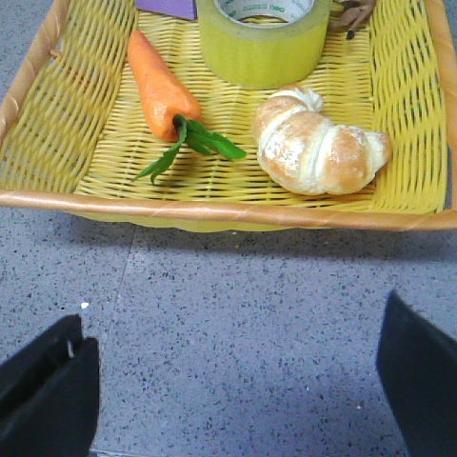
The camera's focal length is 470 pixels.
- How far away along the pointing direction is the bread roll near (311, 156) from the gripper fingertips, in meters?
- Still 0.192 meters.
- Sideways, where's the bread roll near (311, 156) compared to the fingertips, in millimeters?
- 50 millimeters to the right, approximately.
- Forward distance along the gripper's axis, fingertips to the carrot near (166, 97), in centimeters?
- Still 24.7 centimeters.
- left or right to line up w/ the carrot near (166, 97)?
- My answer: left.
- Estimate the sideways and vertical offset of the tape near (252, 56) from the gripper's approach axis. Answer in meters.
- Aligning the claw with the tape near (252, 56) in gripper coordinates takes 0.016 meters to the right and 0.060 meters up.
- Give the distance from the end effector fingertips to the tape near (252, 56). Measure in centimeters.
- 29.9 centimeters, roughly.
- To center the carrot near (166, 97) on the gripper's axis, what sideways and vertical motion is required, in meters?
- It's 0.047 meters to the left and 0.033 meters up in the gripper's frame.
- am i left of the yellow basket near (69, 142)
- no
